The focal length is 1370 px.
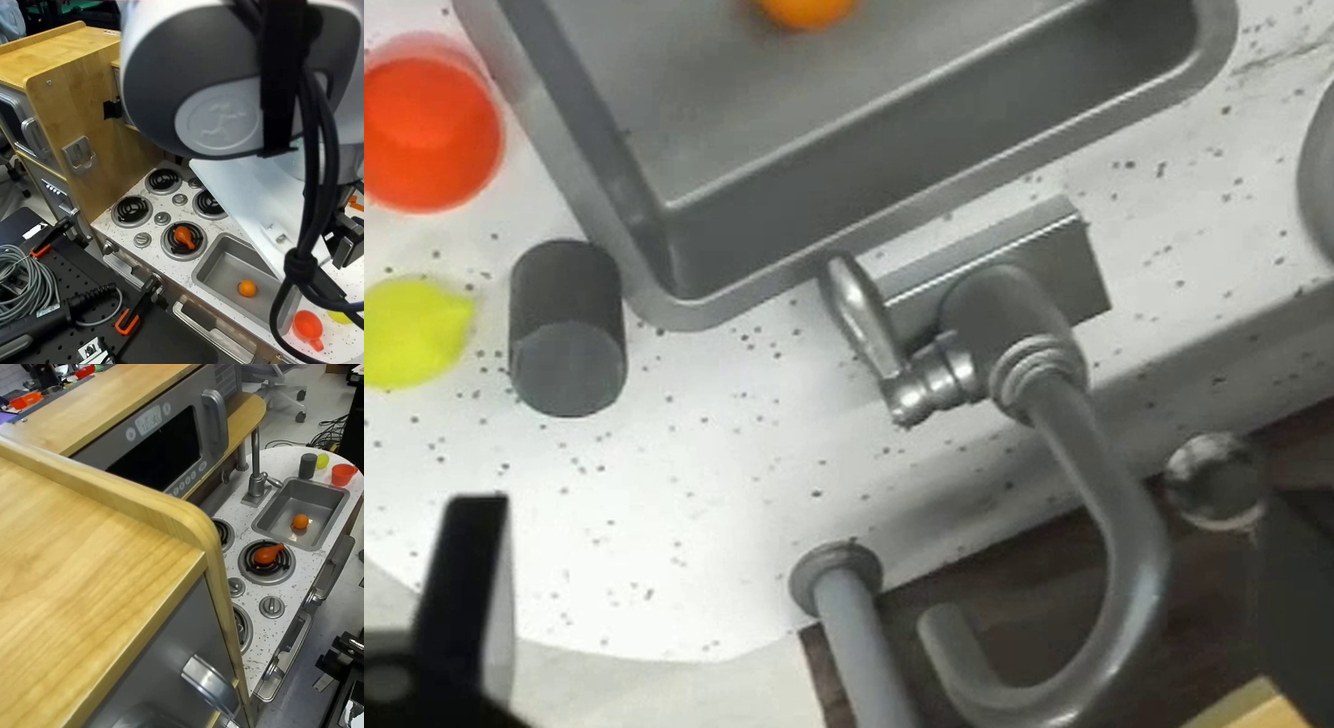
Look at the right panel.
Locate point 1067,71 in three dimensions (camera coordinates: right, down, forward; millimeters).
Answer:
(81, -111, 540)

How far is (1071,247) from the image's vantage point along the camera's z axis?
535mm

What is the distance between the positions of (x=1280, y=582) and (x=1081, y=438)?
0.946 ft

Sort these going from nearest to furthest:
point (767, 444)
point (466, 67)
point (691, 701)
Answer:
point (466, 67) < point (767, 444) < point (691, 701)

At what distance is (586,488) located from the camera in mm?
578

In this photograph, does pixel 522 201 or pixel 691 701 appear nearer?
pixel 522 201

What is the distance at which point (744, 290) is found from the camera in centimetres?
52.5

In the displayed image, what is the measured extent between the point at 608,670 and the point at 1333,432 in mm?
923

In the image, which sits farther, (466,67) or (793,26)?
(793,26)

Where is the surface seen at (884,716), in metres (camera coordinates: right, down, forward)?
(0.013, 0.135, 0.530)

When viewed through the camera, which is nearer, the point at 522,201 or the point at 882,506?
the point at 522,201

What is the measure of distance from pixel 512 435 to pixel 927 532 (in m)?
0.191

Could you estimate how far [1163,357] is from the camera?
590 mm

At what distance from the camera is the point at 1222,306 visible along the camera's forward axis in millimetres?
581

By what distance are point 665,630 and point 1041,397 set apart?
236 millimetres

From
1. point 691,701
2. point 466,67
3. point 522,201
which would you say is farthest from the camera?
point 691,701

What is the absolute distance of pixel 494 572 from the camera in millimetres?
129

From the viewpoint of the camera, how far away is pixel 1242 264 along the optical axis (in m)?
0.571

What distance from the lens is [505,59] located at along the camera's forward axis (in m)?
0.469

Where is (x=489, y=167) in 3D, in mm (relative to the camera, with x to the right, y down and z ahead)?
(-123, -67, 459)

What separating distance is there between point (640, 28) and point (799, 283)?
0.386 ft

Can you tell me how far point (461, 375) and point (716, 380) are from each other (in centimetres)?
10.3

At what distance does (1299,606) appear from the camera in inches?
6.25
